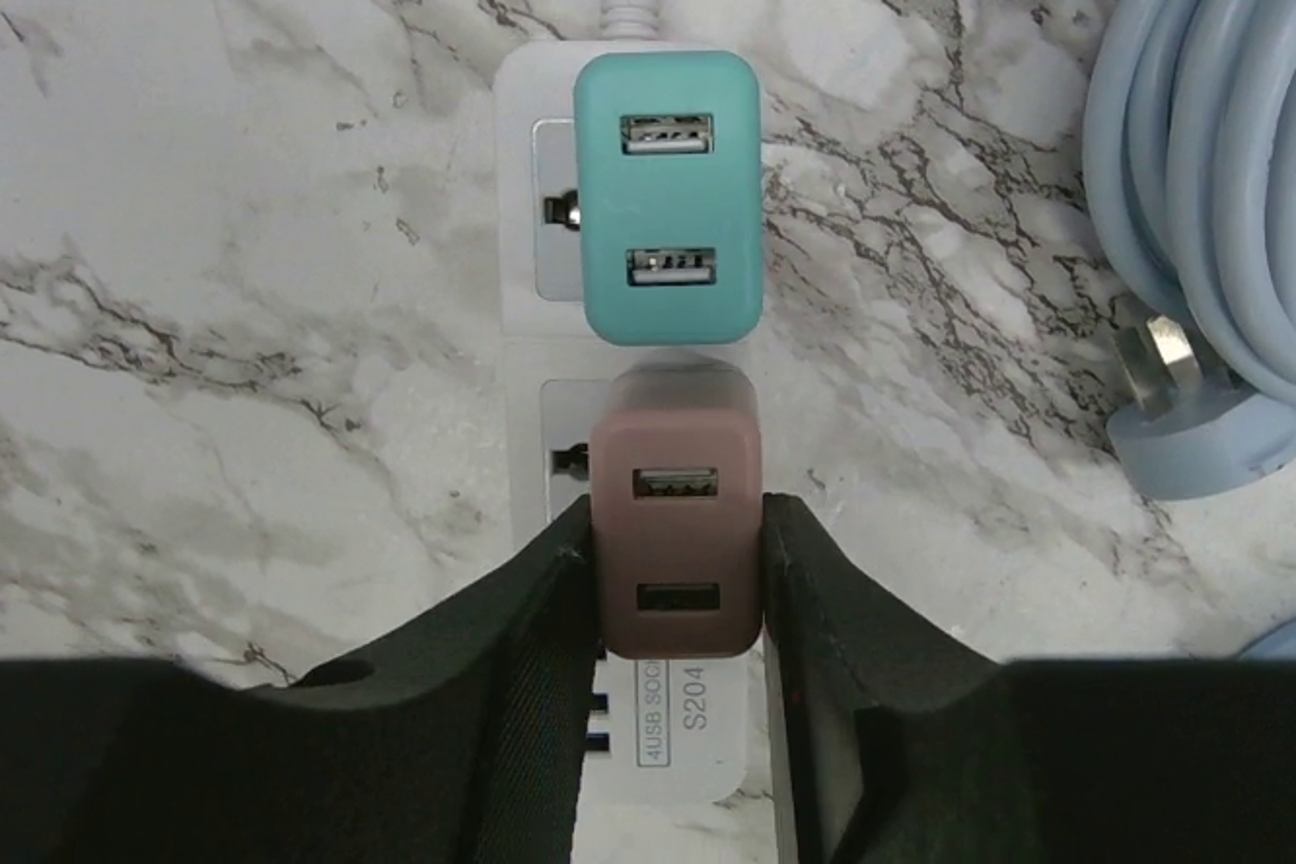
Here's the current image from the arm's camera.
Moving straight at a fixed speed, which of the teal plug or the white power strip would take the camera more seconds to touch? Answer in JSON.
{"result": "the white power strip"}

Using a heat-style depth colormap where near is light and far is dark, would the teal plug or the white power strip be the darker patch? Answer the white power strip or the teal plug. Answer in JSON.
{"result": "the white power strip"}

